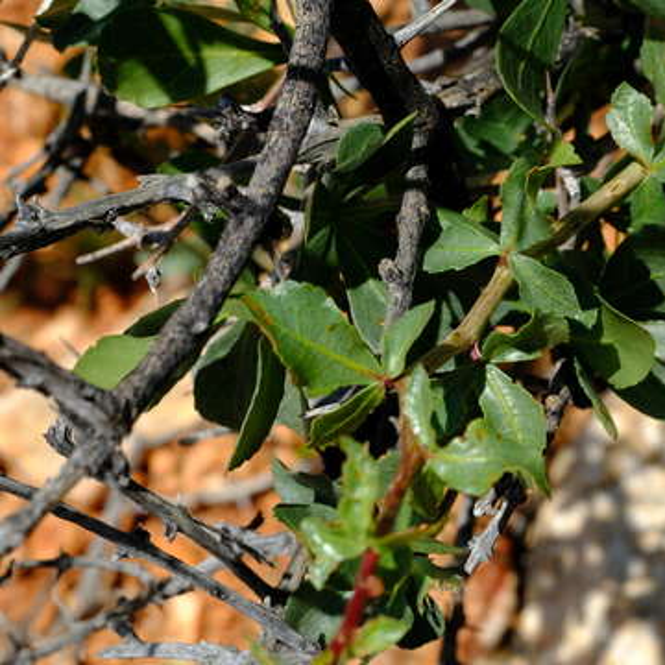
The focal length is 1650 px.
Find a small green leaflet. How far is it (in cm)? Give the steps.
Pixel: (176, 56)
Endpoints: (98, 54), (285, 56)
Span in pixels = √((285 - 98)² + (56 - 54)²) = 187 px
Real span ≈ 3.0 cm
Distance from the camera = focal length · real span / span in pixels = 1650 · 3.0 / 187 = 26.5 cm
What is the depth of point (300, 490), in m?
0.263
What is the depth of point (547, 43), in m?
0.259
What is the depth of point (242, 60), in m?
0.268
